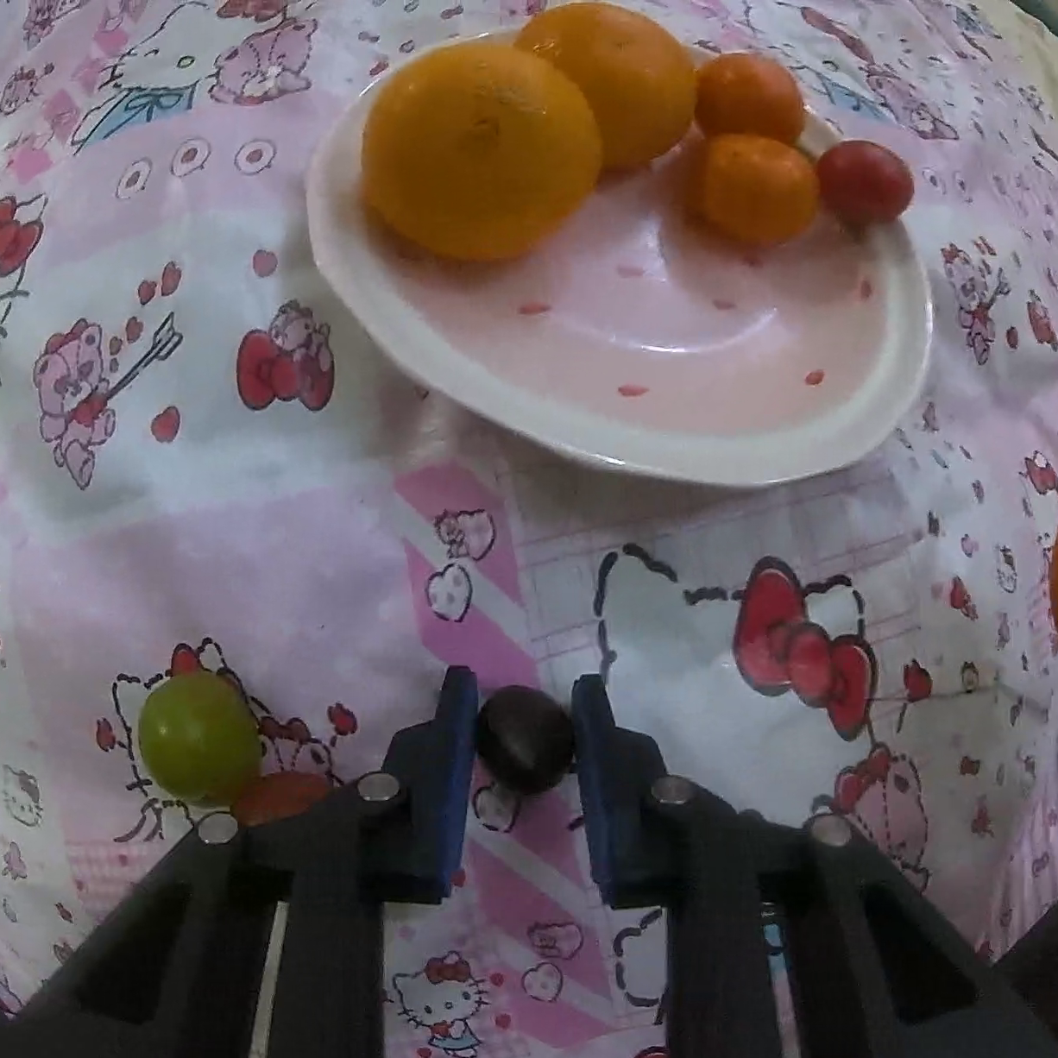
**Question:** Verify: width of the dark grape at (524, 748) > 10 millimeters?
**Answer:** Yes.

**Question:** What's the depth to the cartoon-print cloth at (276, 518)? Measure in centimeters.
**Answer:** 11.9

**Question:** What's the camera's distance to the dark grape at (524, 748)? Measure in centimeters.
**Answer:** 11.2

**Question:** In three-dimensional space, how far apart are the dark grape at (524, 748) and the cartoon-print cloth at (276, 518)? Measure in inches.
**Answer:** 3.1

